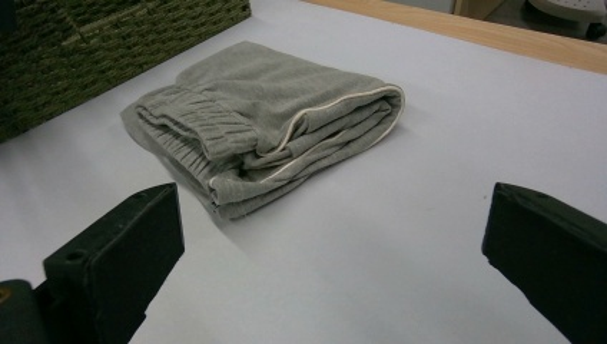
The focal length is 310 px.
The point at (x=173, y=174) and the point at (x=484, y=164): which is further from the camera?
The point at (x=173, y=174)
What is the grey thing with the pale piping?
It is a folded garment with a gathered waistband, probably a pair of shorts or trousers.
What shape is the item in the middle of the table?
Roughly rectangular
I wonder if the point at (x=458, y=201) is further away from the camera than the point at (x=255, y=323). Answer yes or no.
Yes
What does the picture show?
A folded grey garment lies on a white tabletop between two black gripper fingers, with a dark green woven basket behind it.
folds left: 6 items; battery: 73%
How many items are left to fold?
There are 6 items left to fold.
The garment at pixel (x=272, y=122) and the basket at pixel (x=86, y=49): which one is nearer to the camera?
The garment
